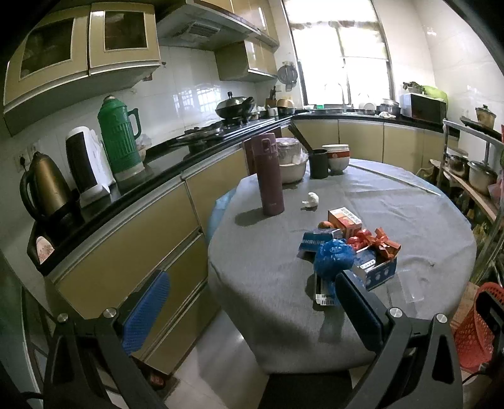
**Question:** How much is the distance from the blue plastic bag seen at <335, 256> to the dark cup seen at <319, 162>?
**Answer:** 0.501 m

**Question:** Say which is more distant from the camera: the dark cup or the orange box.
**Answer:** The dark cup

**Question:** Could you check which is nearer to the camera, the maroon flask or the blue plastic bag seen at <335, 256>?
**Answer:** The blue plastic bag

